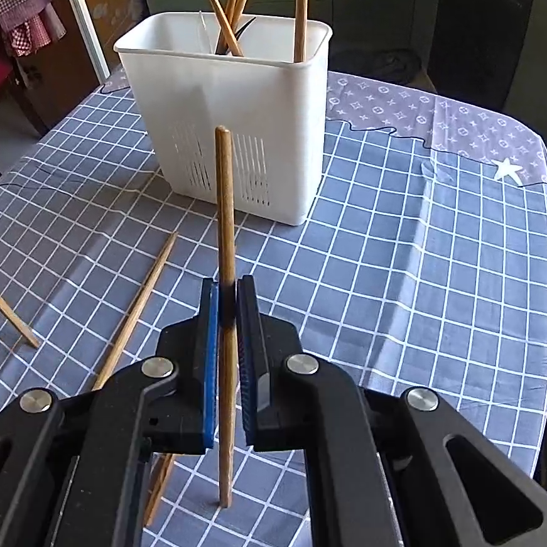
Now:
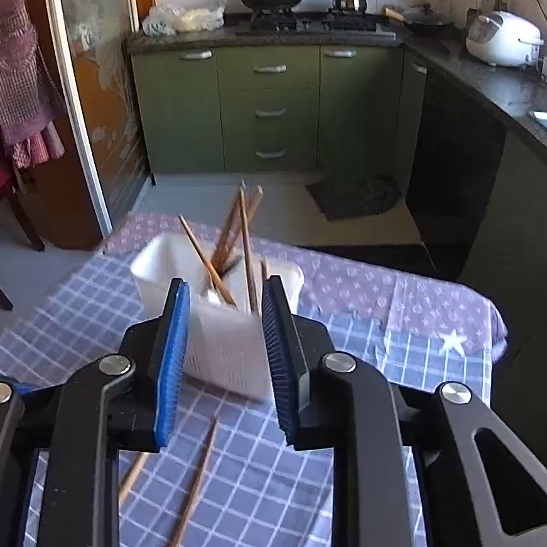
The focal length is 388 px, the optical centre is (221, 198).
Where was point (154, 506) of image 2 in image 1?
hidden
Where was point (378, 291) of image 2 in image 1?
[416, 110]
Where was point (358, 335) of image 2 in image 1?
[400, 152]
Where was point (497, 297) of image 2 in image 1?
hidden
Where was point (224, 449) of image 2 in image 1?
hidden
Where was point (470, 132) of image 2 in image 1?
out of view
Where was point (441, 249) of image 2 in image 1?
hidden
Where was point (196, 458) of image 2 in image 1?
hidden
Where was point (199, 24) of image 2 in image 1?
out of view
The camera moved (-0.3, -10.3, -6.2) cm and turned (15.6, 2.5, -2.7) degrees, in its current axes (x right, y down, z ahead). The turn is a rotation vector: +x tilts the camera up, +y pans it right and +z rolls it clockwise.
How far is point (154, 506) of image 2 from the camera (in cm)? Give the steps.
Same point in image 1: hidden, so can't triangulate
Estimated depth ≈ 27.2 cm
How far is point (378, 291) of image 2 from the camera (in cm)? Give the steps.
Same point in image 1: (416, 110)
Lens distortion: too large to triangulate
Estimated depth ≈ 47.7 cm
